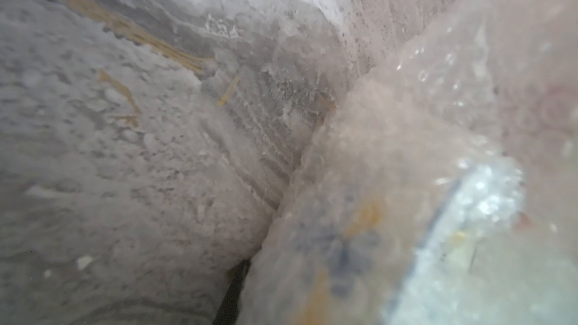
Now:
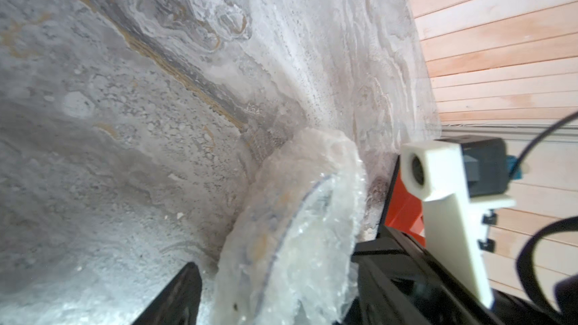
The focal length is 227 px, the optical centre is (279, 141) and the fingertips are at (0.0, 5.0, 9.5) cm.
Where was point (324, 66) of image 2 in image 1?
out of view
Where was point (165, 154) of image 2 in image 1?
out of view
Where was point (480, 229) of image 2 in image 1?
out of view
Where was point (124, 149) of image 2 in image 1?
out of view
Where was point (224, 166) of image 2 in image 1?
[173, 151]
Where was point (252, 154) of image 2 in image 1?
[236, 119]
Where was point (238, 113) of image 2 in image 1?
[187, 37]
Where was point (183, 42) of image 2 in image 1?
out of view
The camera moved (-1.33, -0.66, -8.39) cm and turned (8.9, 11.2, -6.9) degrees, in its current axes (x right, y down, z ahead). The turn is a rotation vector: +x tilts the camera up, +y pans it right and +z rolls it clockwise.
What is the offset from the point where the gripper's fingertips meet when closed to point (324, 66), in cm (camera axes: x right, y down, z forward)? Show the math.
Match in image 1: out of view, so can't triangulate
Depth ≈ 22.5 cm
Right of the camera ≈ 4.5 cm
Down from the camera ≈ -7.0 cm
Offset = (right, down, depth) − fingertips = (4.5, -7.0, 22.5) − (0.0, 5.0, 9.5) = (4.5, -12.0, 13.0) cm
Is that point where the fingertips would close? no
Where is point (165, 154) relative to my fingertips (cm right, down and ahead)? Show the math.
Match in image 1: out of view, so can't triangulate
Depth ≈ 12.3 cm
Right of the camera = (x − centre x) × depth / focal length = (165 − 279) × 12.3 / 227 = -6.2 cm
Down from the camera = (y − centre y) × depth / focal length = (154 − 141) × 12.3 / 227 = 0.7 cm
Offset = (right, down, depth) − fingertips = (-6.2, 0.7, 12.3) − (0.0, 5.0, 9.5) = (-6.2, -4.3, 2.8) cm
Is that point where the fingertips would close? no
